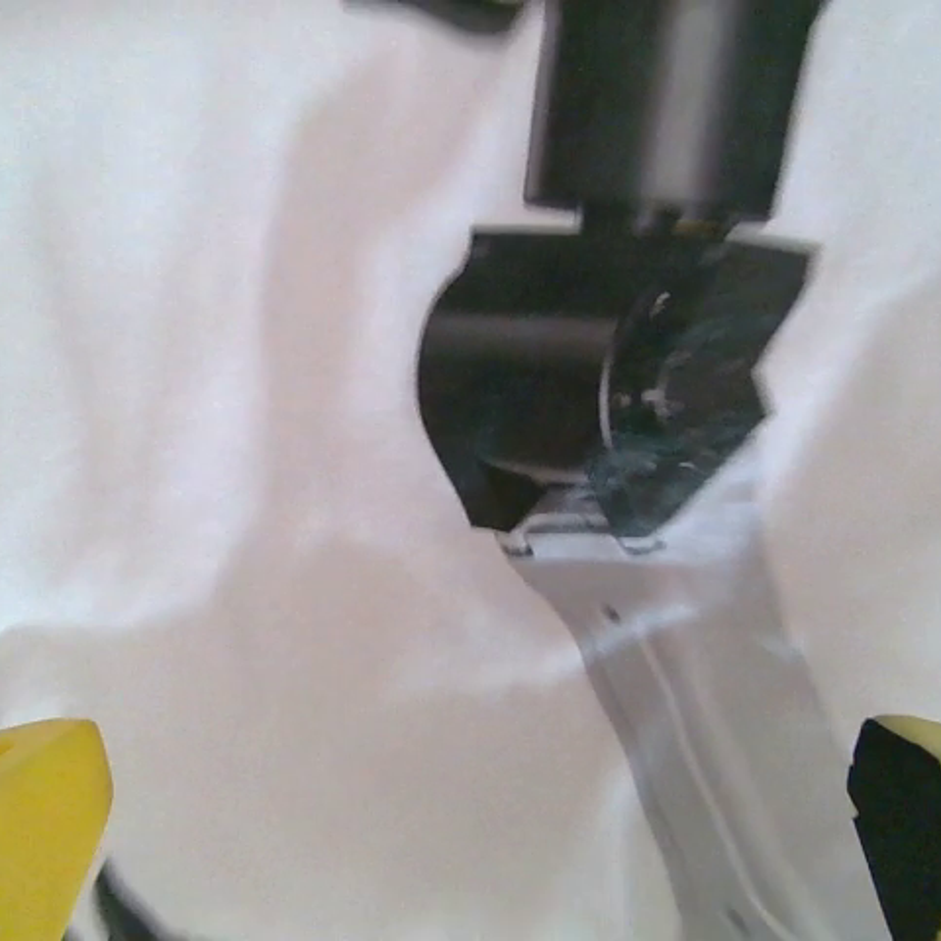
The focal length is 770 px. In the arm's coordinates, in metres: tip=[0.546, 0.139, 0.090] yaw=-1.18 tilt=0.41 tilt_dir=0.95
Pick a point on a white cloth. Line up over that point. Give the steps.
White cloth: at (200, 210)
Going straight down, the gripper lands at: (526, 644)
Error right in the image ≈ -0.055 m
Error up in the image ≈ 0.077 m
Image right, in the arm's axes = (cos(yaw), sin(yaw)) = (cos(-1.18), sin(-1.18)) = (0.381, -0.925)
Image up, in the arm's axes = (-sin(yaw), cos(yaw)) = (0.925, 0.381)
Move = error right × image right + error up × image up = -0.055 × (0.381, -0.925) + 0.077 × (0.925, 0.381) = (0.050, 0.080) m
Goal = tip + move = (0.546, 0.139) + (0.050, 0.080) = (0.596, 0.219) m
Distance to move = √(0.050² + 0.080²) = 0.094 m
Lined up to begin with (within 0.02 m)? 0.094 ≥ 0.02, so no
